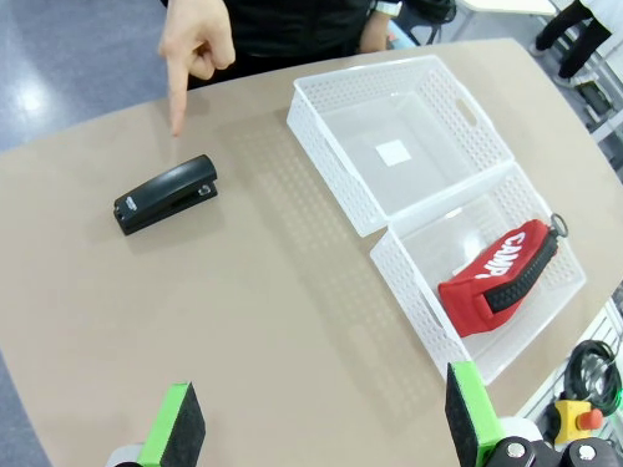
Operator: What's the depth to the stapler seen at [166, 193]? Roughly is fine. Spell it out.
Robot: four hundred fifty-three millimetres
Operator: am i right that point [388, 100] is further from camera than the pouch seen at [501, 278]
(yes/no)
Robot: yes
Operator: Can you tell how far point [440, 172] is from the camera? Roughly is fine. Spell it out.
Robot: six hundred seventy-three millimetres
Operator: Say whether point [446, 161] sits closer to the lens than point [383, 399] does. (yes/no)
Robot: no
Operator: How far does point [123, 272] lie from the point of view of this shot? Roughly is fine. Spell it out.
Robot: four hundred forty-eight millimetres
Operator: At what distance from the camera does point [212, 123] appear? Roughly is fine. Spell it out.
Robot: five hundred sixty-seven millimetres
